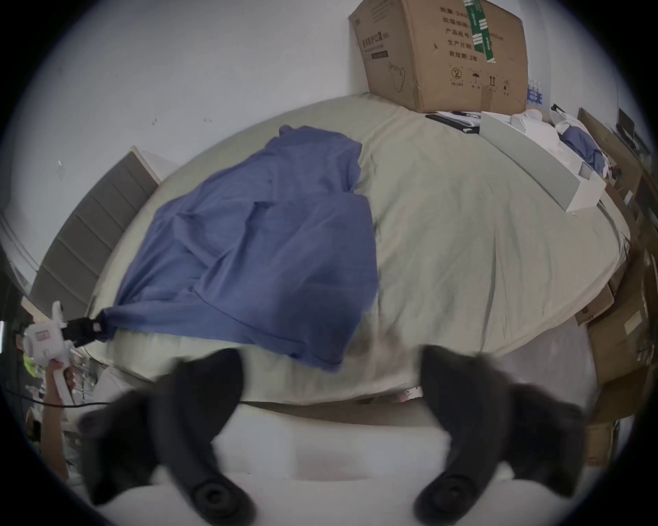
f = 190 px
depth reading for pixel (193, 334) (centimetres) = 18
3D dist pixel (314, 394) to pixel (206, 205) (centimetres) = 40
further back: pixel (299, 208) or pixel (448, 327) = pixel (299, 208)
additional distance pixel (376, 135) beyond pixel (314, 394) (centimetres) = 23
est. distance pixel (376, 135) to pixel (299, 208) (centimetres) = 29
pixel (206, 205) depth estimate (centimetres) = 35
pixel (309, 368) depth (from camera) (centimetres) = 15
